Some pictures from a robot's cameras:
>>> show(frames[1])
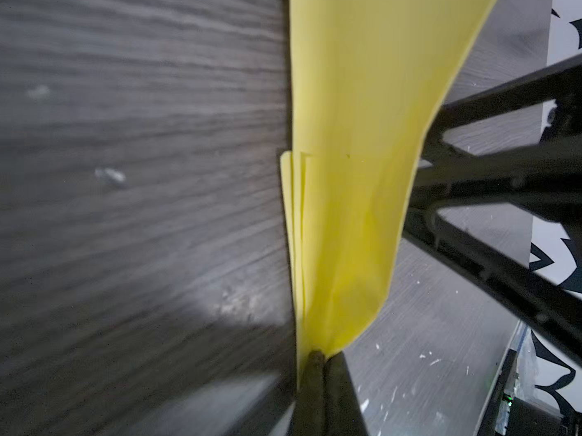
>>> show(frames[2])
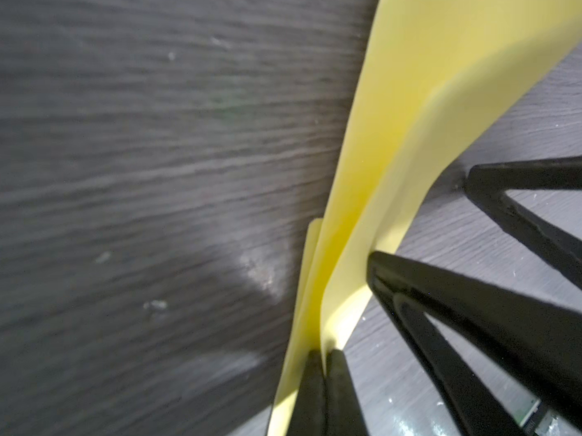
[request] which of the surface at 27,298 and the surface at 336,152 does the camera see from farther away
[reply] the surface at 336,152
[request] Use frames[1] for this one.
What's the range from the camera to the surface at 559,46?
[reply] Somewhere near 0.405 metres.
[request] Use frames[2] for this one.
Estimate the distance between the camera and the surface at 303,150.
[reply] I'd say 0.072 metres.
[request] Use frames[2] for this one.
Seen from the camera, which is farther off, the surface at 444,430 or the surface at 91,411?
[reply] The surface at 444,430 is deeper.
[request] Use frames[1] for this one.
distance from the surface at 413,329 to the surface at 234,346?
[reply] Roughly 0.116 metres.
